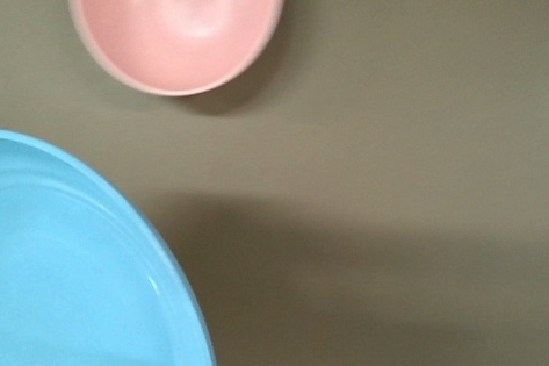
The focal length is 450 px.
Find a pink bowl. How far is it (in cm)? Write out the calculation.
Pixel: (171, 30)
Endpoints: (78, 31), (273, 31)
Apparent size = 273 − 78 = 195 px
True size ≈ 12.9 cm
Distance from the camera = focal length × true size / apparent size = 450 × 12.9 / 195 = 29.8 cm
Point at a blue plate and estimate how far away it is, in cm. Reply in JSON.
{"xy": [42, 330], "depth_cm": 17.3}
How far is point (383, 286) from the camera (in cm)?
36.1
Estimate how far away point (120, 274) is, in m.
0.16
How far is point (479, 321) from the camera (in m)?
0.36
